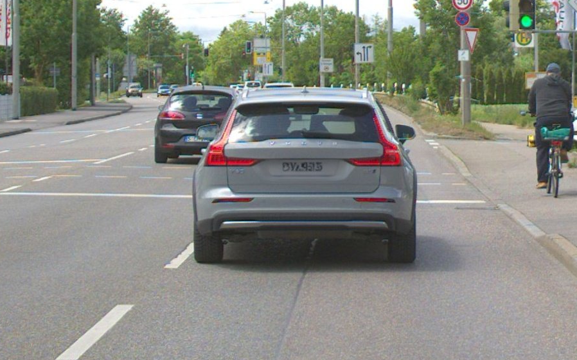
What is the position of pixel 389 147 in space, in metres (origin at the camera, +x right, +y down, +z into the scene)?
(0.78, -0.25, 17.08)

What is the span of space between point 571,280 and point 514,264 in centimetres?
164

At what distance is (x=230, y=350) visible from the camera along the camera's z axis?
13.0 m

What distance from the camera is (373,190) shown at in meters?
17.0

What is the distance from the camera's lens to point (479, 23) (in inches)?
2419

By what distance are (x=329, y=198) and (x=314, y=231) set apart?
0.29 metres

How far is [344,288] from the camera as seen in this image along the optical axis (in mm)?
17136

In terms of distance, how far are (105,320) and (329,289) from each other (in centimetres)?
276

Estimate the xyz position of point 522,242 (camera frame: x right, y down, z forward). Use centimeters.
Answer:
(238, 64, 2237)

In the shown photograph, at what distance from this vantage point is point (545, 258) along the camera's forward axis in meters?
20.0

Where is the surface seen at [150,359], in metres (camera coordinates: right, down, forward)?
(-0.79, 1.01, 12.59)

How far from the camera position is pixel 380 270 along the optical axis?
18.9m

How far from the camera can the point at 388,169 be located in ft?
55.8

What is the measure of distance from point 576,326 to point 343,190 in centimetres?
307

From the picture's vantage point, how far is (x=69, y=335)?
13923 millimetres

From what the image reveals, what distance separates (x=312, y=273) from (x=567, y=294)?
2739 mm

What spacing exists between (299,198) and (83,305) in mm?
2117

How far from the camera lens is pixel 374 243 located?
16.9m
